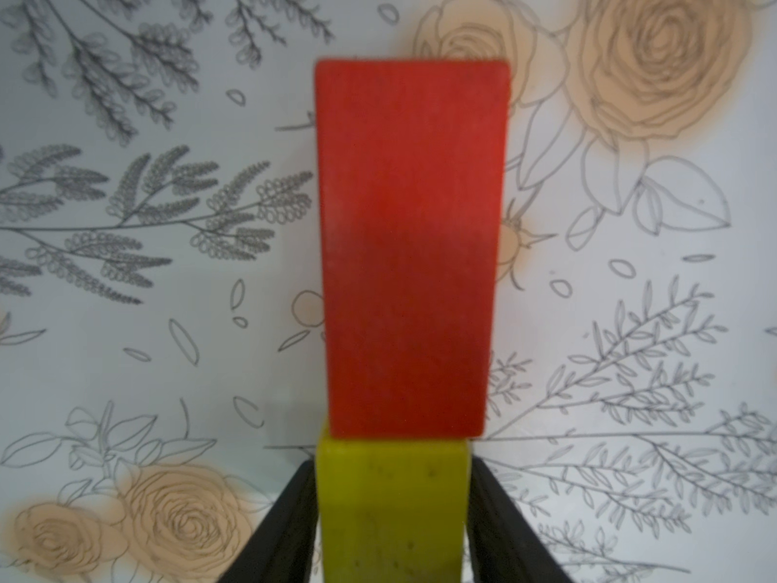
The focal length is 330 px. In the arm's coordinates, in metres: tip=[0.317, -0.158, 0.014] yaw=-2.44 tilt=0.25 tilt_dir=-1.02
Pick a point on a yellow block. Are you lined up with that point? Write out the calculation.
Yellow block: pixel (393, 488)
Going straight down, the gripper lands at: (387, 474)
Gap right in the picture ≈ 0.001 m
Gap up in the picture ≈ 0.019 m (measured in the arm's xy plane; from this camera angle, the point appears below the landing spot)
Picture right, in the arm's axes = (cos(yaw), sin(yaw)) = (cos(-2.44), sin(-2.44)) = (-0.764, -0.645)
Picture up, in the arm's axes = (-sin(yaw), cos(yaw)) = (0.645, -0.764)
Move = gap right × picture right + gap up × picture up = 0.001 × (-0.764, -0.645) + 0.019 × (0.645, -0.764) = (0.011, -0.015) m
New position = tip + move = (0.317, -0.158) + (0.011, -0.015) = (0.328, -0.173) m
Distance to move = √(0.011² + (-0.015)²) = 0.019 m
Lined up (within 0.02 m)? 0.019 < 0.02, so yes
